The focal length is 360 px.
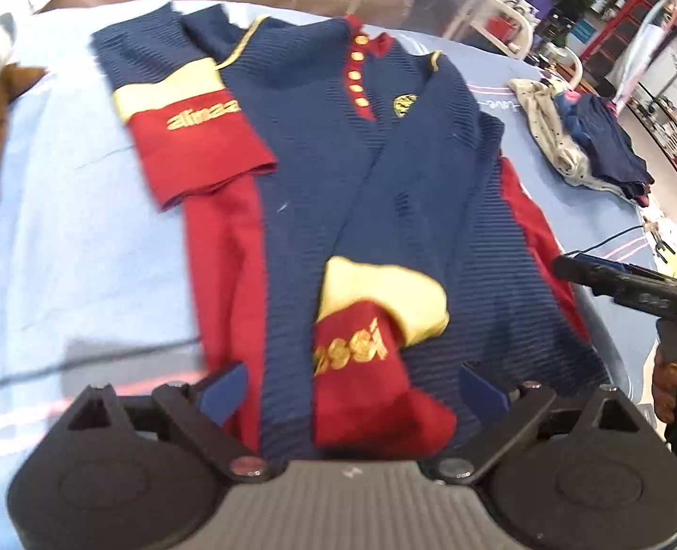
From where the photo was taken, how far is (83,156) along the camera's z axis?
0.192 meters

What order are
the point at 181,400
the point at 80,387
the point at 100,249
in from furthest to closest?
1. the point at 100,249
2. the point at 80,387
3. the point at 181,400

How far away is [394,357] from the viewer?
163 mm

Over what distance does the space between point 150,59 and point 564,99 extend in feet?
1.814

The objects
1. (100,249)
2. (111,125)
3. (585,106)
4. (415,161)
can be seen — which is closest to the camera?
(100,249)

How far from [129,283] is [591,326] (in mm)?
383

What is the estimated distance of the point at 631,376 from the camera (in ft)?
0.959

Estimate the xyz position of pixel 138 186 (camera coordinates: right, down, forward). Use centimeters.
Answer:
(-13.1, -5.8, 19.9)

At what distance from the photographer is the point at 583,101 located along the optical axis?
43.0cm

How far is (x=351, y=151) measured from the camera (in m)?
0.284

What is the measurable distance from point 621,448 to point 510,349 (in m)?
0.202

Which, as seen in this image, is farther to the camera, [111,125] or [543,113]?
[543,113]

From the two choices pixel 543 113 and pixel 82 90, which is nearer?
pixel 82 90

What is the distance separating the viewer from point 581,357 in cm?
25.0

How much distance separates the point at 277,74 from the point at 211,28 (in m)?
0.090

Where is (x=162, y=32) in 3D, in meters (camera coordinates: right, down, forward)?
(-0.184, -0.249, 0.265)

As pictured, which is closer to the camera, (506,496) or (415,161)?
(506,496)

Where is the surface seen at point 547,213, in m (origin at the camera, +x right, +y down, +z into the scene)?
(0.249, -0.074, 0.364)

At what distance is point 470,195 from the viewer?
0.310m

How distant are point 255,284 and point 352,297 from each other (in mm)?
53

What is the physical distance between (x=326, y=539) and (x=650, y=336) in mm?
540

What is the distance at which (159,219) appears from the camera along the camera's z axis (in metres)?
0.194

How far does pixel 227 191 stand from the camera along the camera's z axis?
216 mm
